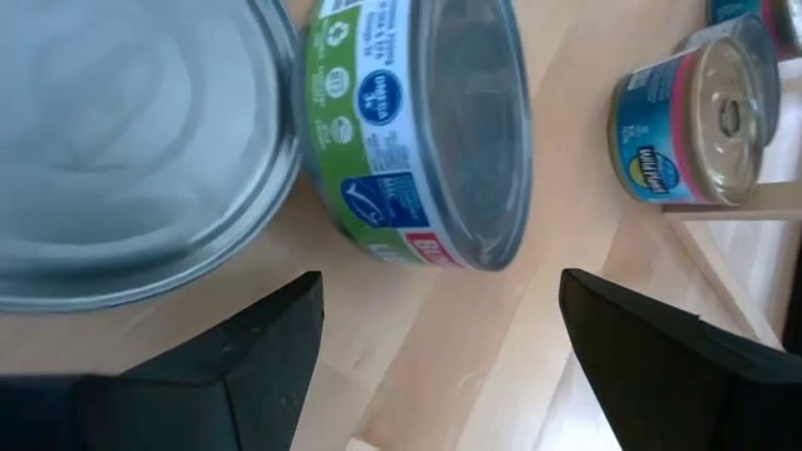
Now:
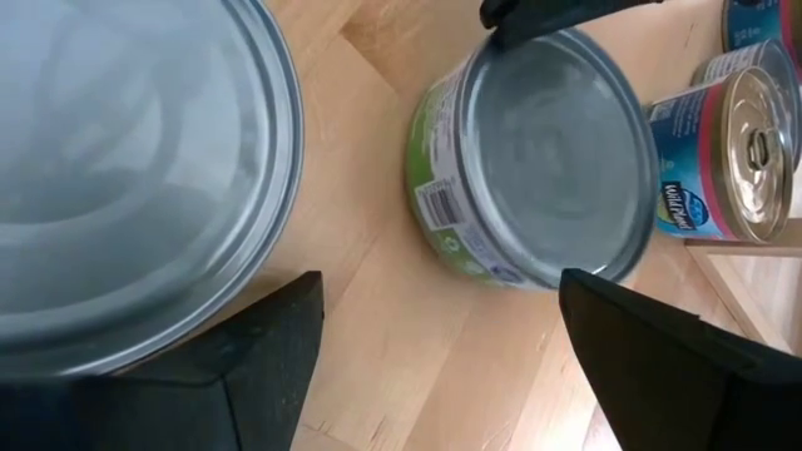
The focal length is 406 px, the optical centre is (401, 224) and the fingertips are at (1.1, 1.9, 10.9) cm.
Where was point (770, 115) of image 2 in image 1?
[742, 84]
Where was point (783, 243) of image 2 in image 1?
[755, 207]
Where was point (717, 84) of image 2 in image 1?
[690, 53]
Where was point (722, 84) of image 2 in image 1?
[694, 53]
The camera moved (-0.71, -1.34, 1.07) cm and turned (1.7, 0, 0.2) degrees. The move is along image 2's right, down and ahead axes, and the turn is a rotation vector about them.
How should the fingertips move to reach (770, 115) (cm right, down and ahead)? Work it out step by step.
Match in image 1: (742, 84)
Lens distortion: small
With the camera's turn undone = (742, 84) rotated by (-1.7, 0, -0.2) degrees = (738, 96)
Shift in x = 738 - 770 = -32 px
Pixels from centre = 738 - 401 = 337 px
Depth = (focal length * move right - pixels from centre * move ahead) / shift = (406 * (-0.71) - 337 * 1.07) / (-32) = (-288.26 - 360.59) / (-32) = -648.85 / (-32) = 20.3 cm
Right of the camera ~ 18.7 cm
Down from the camera ~ -5.5 cm
From the fingertips = (right, down, depth) - fingertips = (18.7, -5.5, 20.3) - (1.1, 1.9, 10.9) = (17.6, -7.4, 9.4) cm
Would the fingertips close on that exact spot? no
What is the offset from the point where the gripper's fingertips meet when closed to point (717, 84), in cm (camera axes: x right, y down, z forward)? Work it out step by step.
Match in image 1: (690, 53)
Lens distortion: small
With the camera's turn undone = (690, 53) rotated by (-1.7, 0, -0.2) degrees = (686, 66)
Shift in x = 686 - 717 = -31 px
Pixels from centre = 686 - 401 = 285 px
Depth = (focal length * move right - pixels from centre * move ahead) / shift = (406 * (-0.71) - 285 * 1.07) / (-31) = (-288.26 - 304.95) / (-31) = -593.21 / (-31) = 19.1 cm
Right of the camera ~ 15.1 cm
Down from the camera ~ -6.7 cm
From the fingertips = (right, down, depth) - fingertips = (15.1, -6.7, 19.1) - (1.1, 1.9, 10.9) = (14.0, -8.6, 8.2) cm
Would the fingertips close on that exact spot? no
